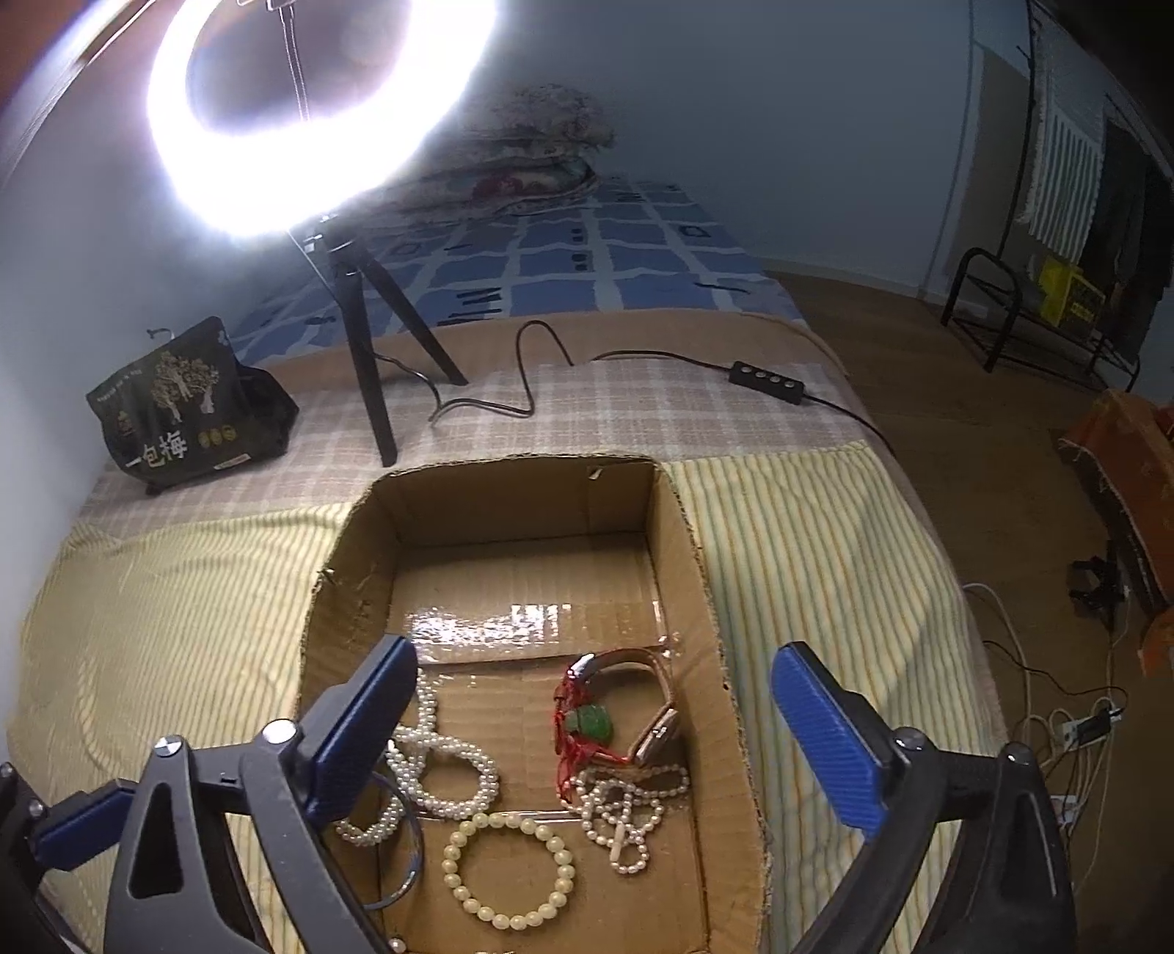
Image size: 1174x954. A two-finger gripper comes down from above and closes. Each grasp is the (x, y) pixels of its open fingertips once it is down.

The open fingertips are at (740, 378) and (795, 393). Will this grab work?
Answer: No

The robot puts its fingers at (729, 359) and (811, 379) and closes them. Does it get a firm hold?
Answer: No

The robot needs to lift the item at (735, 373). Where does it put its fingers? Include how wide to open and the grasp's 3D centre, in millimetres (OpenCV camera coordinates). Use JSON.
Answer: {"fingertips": [[723, 374], [811, 398]], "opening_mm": 84, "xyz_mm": [161, -113, 378]}

